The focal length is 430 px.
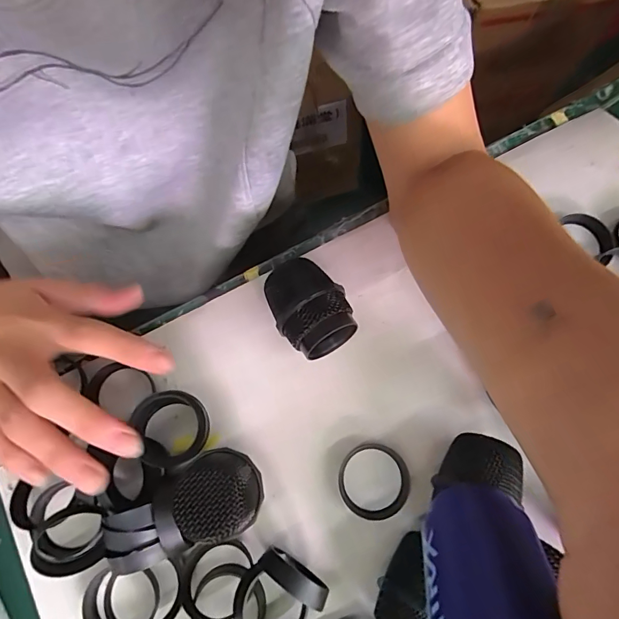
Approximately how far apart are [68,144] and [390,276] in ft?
0.814

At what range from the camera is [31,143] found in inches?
11.46

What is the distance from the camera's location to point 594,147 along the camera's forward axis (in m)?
0.329

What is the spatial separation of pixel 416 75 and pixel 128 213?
9.80 inches

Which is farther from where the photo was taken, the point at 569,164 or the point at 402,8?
the point at 569,164

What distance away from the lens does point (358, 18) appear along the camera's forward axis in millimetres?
199

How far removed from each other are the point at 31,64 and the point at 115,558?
0.960ft

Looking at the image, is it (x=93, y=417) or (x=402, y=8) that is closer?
(x=402, y=8)

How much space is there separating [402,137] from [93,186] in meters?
0.231

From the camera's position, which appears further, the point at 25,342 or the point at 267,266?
the point at 267,266

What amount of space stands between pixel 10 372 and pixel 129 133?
0.606 ft

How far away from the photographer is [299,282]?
10.18 inches

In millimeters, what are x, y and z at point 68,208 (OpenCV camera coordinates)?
(-183, -77, 323)

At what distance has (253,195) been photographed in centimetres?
29.2

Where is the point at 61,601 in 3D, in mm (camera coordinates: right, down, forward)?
(-151, 177, 259)

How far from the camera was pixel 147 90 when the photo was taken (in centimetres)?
29.4

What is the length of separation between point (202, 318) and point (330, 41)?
0.188 metres

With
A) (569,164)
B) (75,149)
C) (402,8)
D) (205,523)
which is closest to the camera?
(402,8)

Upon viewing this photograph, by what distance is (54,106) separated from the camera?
0.918 feet

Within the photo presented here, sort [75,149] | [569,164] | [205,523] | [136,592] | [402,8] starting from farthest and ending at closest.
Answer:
[569,164] → [75,149] → [136,592] → [205,523] → [402,8]

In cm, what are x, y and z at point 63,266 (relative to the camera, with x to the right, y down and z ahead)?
(-22.3, -3.9, 38.5)

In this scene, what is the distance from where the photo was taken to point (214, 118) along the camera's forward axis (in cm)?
30.7

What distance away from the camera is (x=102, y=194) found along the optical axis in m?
0.327
